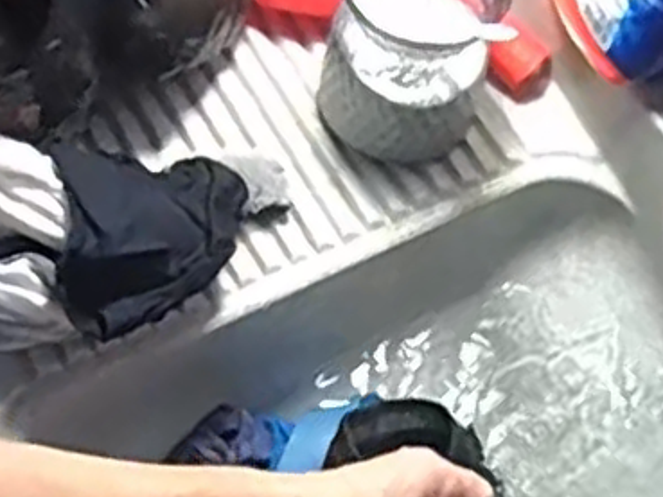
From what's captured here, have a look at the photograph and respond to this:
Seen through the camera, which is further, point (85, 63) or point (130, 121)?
point (130, 121)

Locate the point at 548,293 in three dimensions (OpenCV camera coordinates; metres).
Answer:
(0.161, 0.034, 0.774)

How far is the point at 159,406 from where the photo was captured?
0.670 metres

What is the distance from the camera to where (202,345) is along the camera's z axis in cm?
65.4

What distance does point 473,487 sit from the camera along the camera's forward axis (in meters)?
0.512

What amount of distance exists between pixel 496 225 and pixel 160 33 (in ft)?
0.848

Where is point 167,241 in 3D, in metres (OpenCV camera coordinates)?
(-0.089, -0.003, 0.584)

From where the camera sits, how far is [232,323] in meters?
0.656

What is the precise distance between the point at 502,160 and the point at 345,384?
0.634ft

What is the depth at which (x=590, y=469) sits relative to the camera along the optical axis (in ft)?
2.366

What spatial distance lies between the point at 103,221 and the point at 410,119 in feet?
0.668

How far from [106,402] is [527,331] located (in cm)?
31.0

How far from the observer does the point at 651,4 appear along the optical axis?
1.975ft

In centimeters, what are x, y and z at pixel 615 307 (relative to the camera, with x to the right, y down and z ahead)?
(20.7, 4.3, 75.9)

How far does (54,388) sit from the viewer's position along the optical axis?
0.618 m

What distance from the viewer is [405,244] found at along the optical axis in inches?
27.36

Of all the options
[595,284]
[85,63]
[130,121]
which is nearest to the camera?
[85,63]

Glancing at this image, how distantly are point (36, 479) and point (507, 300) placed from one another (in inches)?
17.47

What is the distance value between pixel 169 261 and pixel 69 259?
57 mm

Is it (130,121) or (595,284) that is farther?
(595,284)

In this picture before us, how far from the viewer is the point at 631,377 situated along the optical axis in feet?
2.472

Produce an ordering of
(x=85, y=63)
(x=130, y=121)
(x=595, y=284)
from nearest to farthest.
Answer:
(x=85, y=63), (x=130, y=121), (x=595, y=284)
